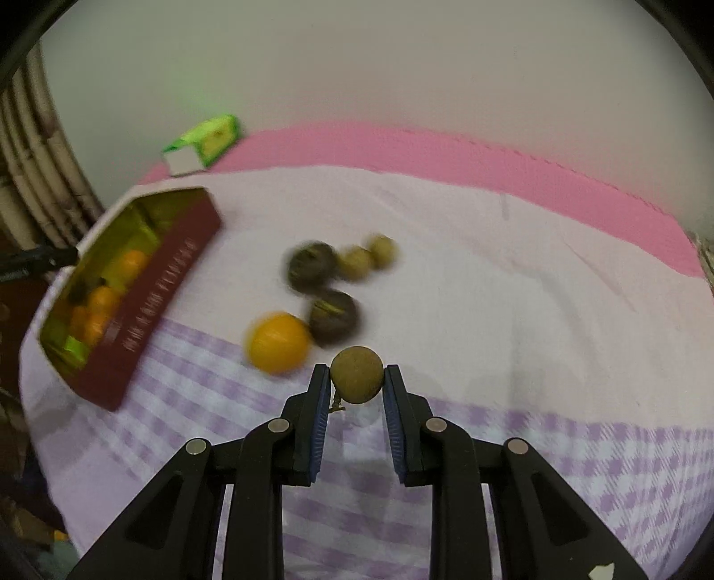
Question: Sliding the green-and-white tissue box at 197,150 straight sideways out of the frame, which way is the shorter trip, left or right?
Answer: Left

Question: Suppose a fan blew on the green-and-white tissue box at 197,150 from the side that faces away from the centre of the picture. Which way would it get pushed, right or left?
Answer: Right

